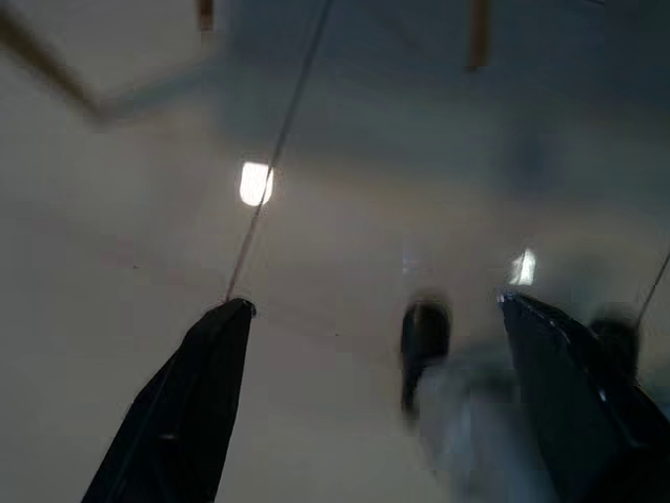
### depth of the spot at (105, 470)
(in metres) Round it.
0.07

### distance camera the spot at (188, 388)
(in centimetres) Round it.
7

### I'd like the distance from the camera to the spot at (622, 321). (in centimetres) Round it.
63

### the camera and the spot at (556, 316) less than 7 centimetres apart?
Nope.

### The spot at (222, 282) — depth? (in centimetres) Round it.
72

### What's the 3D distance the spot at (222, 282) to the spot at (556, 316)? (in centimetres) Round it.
67

